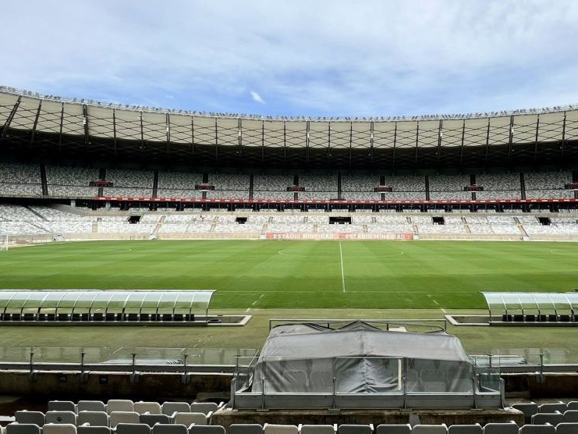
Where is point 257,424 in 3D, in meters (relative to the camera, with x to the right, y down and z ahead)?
(-0.49, 3.44, 8.04)

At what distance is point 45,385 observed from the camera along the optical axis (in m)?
12.4

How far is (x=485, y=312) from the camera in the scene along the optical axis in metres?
20.6

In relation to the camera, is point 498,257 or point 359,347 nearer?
point 359,347

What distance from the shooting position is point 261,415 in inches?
335

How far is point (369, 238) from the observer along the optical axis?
246 ft

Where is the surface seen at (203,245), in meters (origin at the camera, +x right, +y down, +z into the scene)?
(-10.29, 3.57, 60.84)

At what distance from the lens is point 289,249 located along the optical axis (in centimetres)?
5439

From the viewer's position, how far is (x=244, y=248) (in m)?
55.5

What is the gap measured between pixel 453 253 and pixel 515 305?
30.1m

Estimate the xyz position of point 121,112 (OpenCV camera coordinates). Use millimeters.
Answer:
(-25684, -16265, 79016)

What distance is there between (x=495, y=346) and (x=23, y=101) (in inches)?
2937

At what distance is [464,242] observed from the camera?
65.8 metres

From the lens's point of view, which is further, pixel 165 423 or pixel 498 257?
pixel 498 257

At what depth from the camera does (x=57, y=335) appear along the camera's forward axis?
18.9m

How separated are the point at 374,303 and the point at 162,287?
487 inches

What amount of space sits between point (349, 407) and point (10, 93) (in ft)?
237

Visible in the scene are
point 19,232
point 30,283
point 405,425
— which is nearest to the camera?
point 405,425

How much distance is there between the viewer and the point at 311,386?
29.4 ft

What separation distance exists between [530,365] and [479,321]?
27.7ft

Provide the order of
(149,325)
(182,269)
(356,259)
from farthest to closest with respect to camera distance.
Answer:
(356,259), (182,269), (149,325)

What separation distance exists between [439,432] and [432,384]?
59.6 inches
